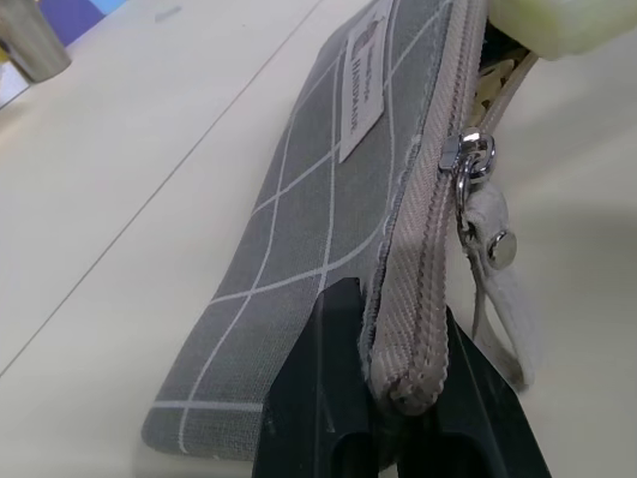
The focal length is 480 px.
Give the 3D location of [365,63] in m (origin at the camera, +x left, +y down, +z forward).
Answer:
(-0.015, -0.056, 0.151)

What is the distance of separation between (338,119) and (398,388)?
111 mm

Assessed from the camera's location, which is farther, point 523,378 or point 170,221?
point 170,221

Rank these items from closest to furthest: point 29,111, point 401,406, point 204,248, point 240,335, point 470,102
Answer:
point 401,406, point 470,102, point 240,335, point 204,248, point 29,111

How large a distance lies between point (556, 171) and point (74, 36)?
556 millimetres

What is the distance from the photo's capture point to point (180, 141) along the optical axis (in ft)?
0.935

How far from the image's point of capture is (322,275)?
12.2cm

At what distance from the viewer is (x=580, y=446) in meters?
0.103

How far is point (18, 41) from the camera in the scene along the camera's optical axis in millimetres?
451

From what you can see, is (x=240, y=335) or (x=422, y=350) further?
(x=240, y=335)

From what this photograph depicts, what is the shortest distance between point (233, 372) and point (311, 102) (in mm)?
109

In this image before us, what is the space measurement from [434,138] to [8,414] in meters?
0.184

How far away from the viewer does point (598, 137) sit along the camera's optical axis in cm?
17.0

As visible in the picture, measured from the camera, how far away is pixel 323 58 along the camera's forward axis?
20.5cm

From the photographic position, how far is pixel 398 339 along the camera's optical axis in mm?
63

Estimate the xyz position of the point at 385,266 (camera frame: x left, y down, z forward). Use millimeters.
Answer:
(-10, 4, 71)

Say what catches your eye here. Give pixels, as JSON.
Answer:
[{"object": "pull strap", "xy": [498, 276]}]

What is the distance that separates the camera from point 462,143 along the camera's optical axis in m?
0.080
